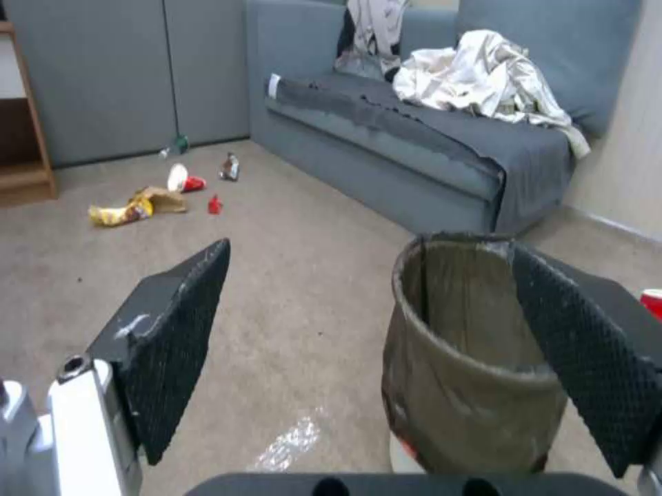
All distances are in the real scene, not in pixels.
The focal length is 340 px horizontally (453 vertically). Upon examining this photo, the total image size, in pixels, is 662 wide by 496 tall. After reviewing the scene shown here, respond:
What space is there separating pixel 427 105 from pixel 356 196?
1.205ft

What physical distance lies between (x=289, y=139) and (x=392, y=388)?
1.303 m

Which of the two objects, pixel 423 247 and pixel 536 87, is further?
pixel 536 87

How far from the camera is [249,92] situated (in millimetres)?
1822

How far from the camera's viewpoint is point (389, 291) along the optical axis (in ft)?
3.018

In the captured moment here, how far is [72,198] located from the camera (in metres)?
1.229

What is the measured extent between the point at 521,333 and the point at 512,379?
215 mm

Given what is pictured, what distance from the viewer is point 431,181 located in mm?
1067

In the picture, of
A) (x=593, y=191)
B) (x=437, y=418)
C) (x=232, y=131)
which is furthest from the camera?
(x=232, y=131)

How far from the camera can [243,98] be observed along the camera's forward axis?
185.3 centimetres

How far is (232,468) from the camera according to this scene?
529 millimetres

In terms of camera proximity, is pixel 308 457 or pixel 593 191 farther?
pixel 593 191

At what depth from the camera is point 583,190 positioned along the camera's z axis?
1393mm

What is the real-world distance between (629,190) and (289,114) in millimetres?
1389

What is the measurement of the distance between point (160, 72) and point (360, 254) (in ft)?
3.960

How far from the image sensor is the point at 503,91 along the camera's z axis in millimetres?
1188

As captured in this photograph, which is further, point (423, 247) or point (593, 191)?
point (593, 191)

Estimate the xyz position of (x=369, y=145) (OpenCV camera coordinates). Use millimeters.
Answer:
(143, -292, 1213)

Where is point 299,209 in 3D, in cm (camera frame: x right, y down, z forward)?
(-11.5, -12.5, 127.3)

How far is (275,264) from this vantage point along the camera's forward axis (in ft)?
3.222

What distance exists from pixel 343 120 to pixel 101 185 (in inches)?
38.57

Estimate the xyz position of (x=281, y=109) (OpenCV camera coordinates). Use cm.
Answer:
(-22.8, -51.0, 158.1)

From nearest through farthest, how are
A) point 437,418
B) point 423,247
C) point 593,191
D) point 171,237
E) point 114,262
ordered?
point 437,418 < point 423,247 < point 114,262 < point 171,237 < point 593,191
